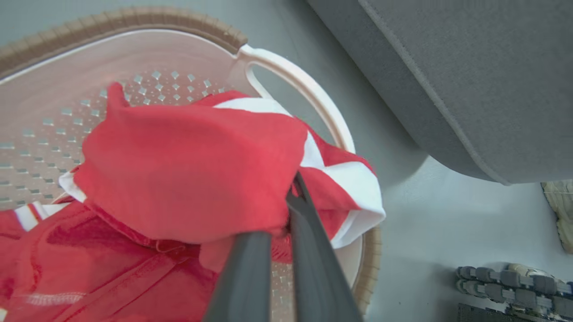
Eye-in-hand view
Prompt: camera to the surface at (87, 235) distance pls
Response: 178 millimetres

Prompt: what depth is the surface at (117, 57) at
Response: 139 millimetres

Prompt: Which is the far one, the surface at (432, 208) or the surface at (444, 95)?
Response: the surface at (432, 208)

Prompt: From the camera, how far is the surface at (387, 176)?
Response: 382 millimetres

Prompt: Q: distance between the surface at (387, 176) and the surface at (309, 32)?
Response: 295 millimetres

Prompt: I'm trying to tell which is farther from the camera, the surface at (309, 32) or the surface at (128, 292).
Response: the surface at (309, 32)

